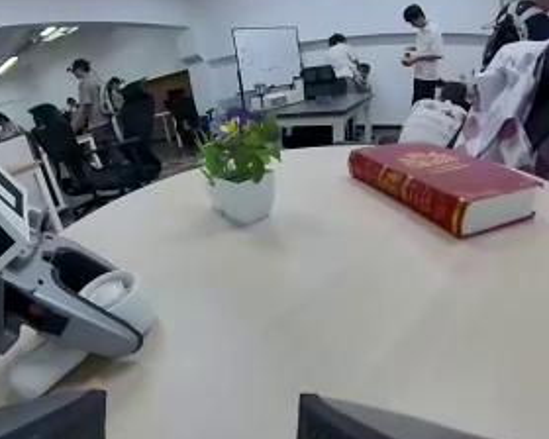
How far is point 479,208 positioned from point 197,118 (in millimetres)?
4602

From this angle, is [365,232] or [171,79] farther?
[171,79]

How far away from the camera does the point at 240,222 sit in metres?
0.431

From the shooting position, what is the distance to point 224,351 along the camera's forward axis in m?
0.222

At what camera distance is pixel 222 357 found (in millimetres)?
217

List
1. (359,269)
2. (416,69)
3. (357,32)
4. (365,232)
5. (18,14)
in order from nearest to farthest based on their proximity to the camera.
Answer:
(359,269) → (365,232) → (18,14) → (416,69) → (357,32)

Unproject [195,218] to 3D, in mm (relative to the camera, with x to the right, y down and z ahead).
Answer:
(-129, -3, 474)

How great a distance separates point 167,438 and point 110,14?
15.732 feet

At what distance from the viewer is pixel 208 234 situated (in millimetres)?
415

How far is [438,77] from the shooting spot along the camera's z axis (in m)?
3.489

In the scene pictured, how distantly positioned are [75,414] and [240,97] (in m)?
4.946

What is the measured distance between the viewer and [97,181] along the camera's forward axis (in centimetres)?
227.6

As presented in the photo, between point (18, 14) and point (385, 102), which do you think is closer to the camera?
point (18, 14)

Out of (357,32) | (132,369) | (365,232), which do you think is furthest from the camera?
(357,32)

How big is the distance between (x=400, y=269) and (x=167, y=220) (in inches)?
14.11

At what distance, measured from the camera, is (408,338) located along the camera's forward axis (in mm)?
227

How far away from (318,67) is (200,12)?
11.100ft

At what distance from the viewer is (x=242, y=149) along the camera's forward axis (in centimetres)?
38.2

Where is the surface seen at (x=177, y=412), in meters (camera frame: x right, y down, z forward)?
(-0.062, 0.133, 0.171)

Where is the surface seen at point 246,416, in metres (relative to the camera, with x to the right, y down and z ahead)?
(-0.014, 0.129, 0.171)

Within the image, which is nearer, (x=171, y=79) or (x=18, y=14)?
(x=18, y=14)

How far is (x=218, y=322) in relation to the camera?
0.831 feet
